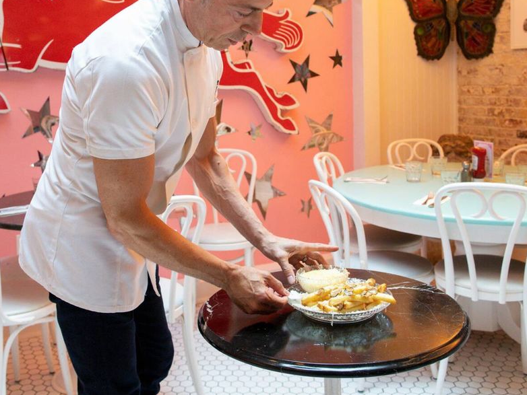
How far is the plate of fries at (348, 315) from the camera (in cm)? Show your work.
Opposite edges: (288, 294), (389, 305)
Actual size ~ 22.0 cm
Size in pixels = sqrt((389 - 288)**2 + (305 - 294)**2) = 102 px
Focal length ~ 580 px
Depth = focal length * actual size / size in pixels = 580 * 22.0 / 102 = 125.1 cm
